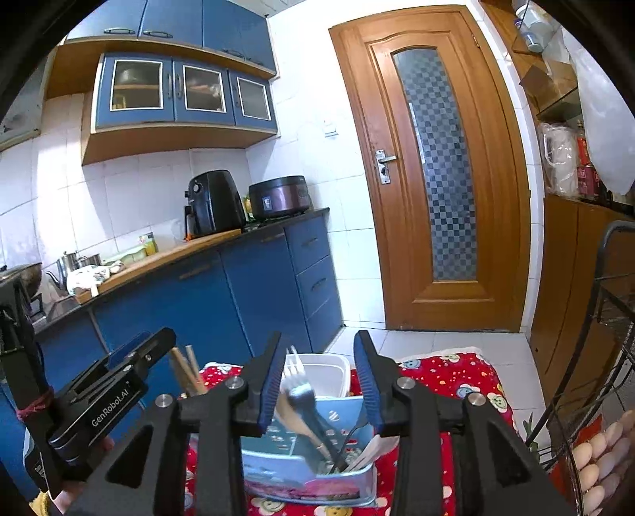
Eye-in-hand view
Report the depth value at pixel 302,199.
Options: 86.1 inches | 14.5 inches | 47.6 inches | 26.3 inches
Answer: 47.6 inches
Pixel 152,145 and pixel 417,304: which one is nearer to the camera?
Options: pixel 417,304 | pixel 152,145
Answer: pixel 152,145
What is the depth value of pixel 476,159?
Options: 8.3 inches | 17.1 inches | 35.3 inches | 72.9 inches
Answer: 35.3 inches
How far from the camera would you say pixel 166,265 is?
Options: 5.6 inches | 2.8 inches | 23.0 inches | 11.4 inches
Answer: 23.0 inches
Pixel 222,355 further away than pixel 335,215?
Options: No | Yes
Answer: No
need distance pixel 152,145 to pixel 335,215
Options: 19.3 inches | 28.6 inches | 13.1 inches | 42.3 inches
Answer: 42.3 inches
